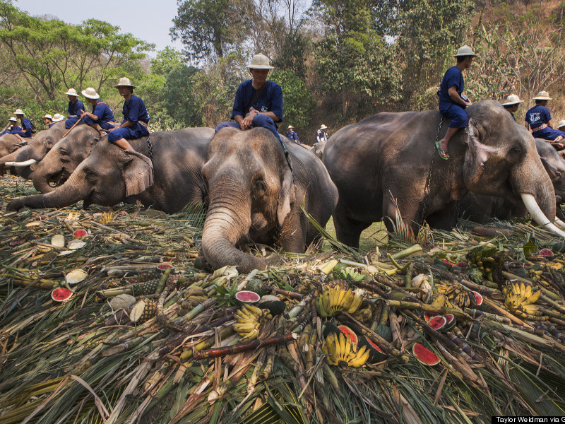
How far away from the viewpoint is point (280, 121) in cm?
494

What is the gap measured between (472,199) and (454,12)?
943 inches

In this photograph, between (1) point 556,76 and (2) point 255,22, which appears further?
(2) point 255,22

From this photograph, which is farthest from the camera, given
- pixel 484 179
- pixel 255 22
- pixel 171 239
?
pixel 255 22

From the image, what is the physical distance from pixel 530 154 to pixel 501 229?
1.36 meters

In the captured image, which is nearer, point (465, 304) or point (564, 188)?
point (465, 304)

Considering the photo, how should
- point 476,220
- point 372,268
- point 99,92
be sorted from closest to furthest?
point 372,268 → point 476,220 → point 99,92

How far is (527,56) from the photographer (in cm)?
2168

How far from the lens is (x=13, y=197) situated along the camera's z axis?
6.88 metres

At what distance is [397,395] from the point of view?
4.99 ft

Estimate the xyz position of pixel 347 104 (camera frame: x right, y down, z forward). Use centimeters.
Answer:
(511, -845, 3025)

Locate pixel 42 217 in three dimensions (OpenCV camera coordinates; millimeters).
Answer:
(-2845, 62, 4620)

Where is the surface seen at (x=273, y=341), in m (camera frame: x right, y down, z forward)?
(-0.04, 0.57, 1.69)

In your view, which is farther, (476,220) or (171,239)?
(476,220)

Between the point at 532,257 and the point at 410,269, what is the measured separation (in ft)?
3.83

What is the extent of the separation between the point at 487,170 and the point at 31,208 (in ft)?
19.6

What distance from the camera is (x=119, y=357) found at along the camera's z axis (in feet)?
5.64

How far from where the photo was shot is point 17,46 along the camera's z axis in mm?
27407

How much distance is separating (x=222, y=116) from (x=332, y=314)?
34.3m

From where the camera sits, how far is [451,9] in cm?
2436

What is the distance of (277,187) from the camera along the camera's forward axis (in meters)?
3.68

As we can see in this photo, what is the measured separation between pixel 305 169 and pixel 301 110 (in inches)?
1030

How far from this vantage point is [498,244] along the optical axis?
2.74 metres
